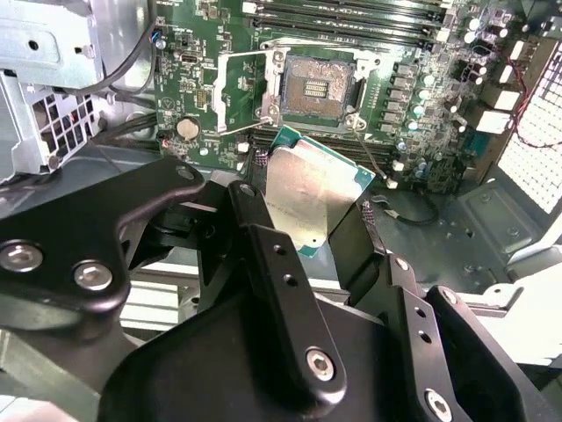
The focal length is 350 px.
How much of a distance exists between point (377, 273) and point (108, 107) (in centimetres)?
32.2

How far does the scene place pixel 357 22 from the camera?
0.273 m

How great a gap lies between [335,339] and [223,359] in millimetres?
29

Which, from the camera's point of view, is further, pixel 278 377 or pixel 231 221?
pixel 231 221

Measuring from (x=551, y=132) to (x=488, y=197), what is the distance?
63 mm

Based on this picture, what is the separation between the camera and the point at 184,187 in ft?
0.329

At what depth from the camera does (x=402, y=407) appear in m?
0.069

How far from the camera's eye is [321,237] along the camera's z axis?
0.160m

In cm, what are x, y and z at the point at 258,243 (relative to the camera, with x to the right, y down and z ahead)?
(-0.5, 0.9, 8.6)

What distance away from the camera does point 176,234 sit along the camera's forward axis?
0.351ft

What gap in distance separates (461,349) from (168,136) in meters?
0.296

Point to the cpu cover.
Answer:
(219,95)

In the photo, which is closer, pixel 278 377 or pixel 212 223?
pixel 278 377

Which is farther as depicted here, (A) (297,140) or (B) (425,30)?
(B) (425,30)

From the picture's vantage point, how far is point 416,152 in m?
0.336

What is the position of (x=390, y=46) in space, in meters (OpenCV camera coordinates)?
(0.090, -0.133, 0.283)

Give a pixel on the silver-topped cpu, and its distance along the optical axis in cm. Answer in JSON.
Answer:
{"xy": [312, 198], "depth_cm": 15.2}

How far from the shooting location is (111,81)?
0.795ft

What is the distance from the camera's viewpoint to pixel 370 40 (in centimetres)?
28.1
